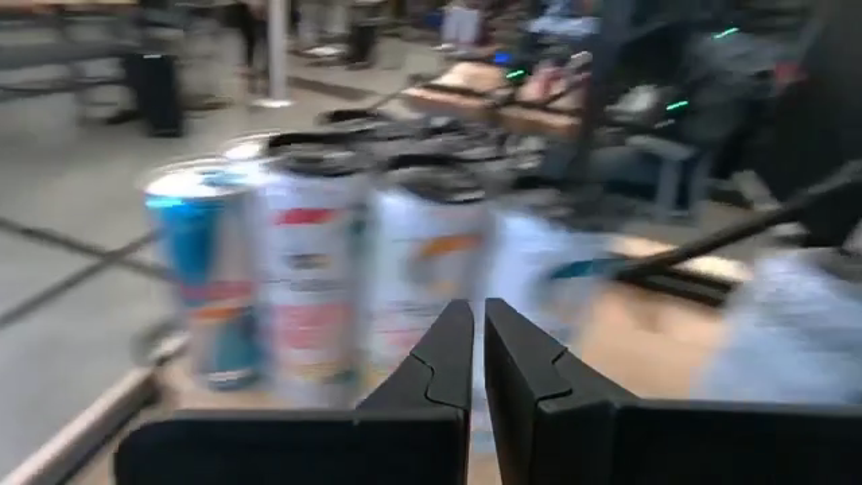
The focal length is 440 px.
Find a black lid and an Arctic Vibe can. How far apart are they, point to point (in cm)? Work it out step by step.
Black lid: at (313, 154), depth: about 19.5 cm
Arctic Vibe can: at (428, 209), depth: about 17.2 cm
Difference across the image: about 5.9 cm
Depth difference = 19.5 - 17.2 = 2.3 cm
Distance = sqrt(difference across the image^2 + depth difference^2) = sqrt(5.9^2 + 2.3^2) = 6.3 cm
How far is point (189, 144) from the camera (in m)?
3.11
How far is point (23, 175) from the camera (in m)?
2.42
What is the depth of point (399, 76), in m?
5.43
